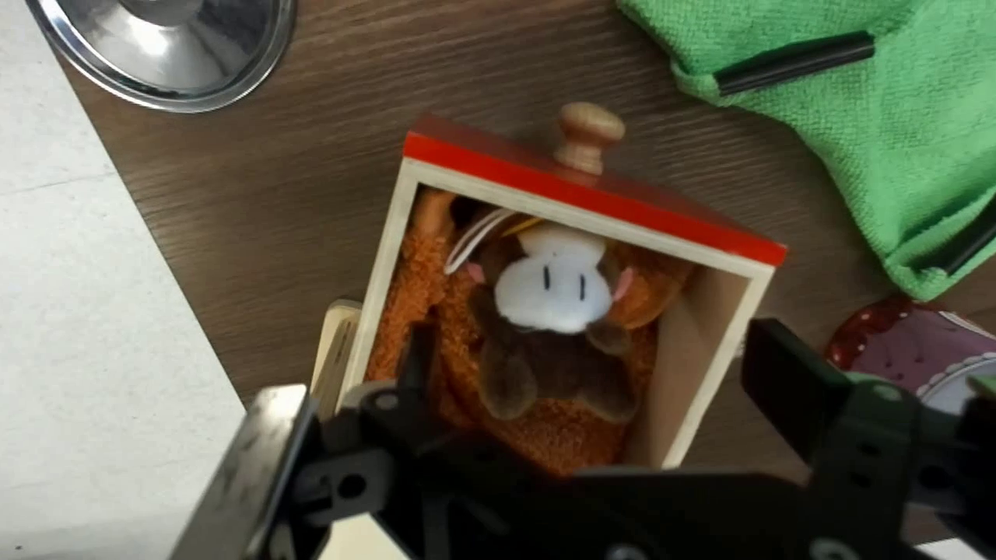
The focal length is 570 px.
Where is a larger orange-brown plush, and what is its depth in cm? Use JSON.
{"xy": [437, 294], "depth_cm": 18.7}
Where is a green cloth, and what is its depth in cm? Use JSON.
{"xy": [890, 113], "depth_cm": 22.7}
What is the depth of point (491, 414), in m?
0.183
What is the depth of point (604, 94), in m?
0.236
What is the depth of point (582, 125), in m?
0.188
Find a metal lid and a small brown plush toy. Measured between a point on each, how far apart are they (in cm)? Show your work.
Metal lid: pixel (177, 55), depth ~ 22.5 cm
Small brown plush toy: pixel (548, 274), depth ~ 16.2 cm
Difference across the image ~ 16.5 cm
Depth difference = 22.5 - 16.2 = 6.3 cm
Total distance = sqrt(difference across the image**2 + depth difference**2) = sqrt(16.5**2 + 6.3**2) = 17.7 cm
